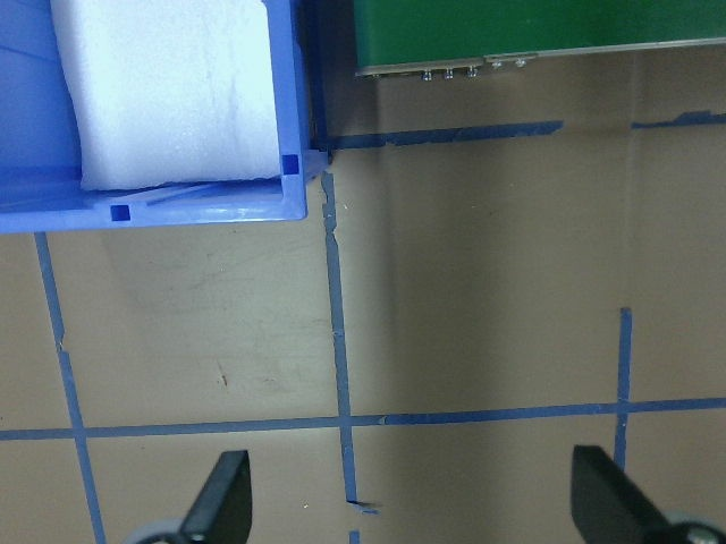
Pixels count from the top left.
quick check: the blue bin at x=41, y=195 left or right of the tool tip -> left
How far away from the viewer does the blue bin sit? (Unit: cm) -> 35
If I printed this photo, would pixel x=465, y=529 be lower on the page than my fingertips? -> yes
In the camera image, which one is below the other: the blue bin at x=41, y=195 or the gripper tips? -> the gripper tips
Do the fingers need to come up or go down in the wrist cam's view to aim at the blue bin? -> up
